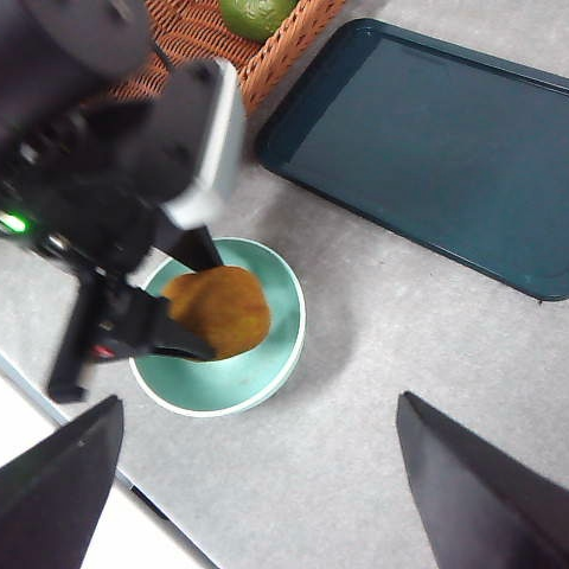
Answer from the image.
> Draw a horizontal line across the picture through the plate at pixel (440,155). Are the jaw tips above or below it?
below
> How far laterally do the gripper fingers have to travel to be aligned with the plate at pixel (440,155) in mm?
right: 134 millimetres
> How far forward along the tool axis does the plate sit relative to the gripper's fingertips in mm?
around 302 millimetres
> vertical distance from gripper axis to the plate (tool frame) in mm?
up: 16 millimetres
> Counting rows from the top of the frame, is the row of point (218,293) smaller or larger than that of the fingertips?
smaller
